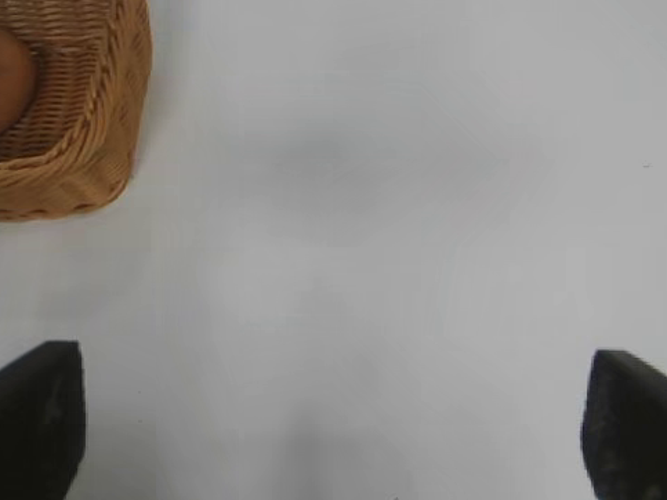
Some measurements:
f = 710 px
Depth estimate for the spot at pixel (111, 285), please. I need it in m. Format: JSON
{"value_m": 0.400}
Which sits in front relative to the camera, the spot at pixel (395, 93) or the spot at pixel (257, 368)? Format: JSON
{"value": "spot at pixel (257, 368)"}
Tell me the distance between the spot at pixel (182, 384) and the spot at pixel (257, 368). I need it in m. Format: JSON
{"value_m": 0.039}
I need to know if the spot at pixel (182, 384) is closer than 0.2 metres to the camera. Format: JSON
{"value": false}
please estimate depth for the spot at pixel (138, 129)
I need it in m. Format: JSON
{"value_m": 0.441}
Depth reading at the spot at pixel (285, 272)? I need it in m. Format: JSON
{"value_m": 0.395}
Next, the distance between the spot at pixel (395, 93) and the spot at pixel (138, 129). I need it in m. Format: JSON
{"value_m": 0.162}
